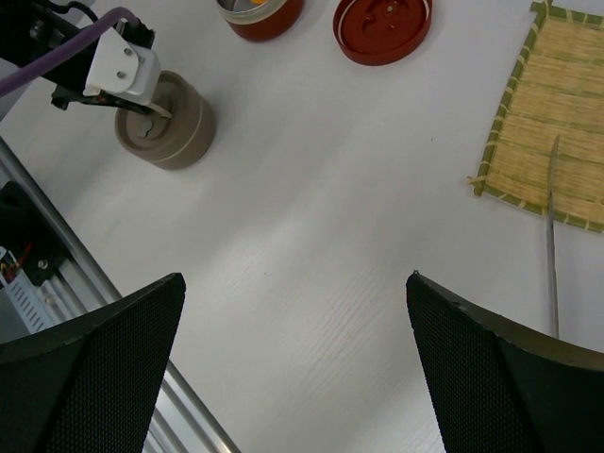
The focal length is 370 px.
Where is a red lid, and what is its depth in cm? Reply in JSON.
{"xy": [378, 32], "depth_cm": 44.6}
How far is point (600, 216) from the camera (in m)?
0.325
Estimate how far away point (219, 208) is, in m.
0.468
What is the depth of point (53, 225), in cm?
55.4
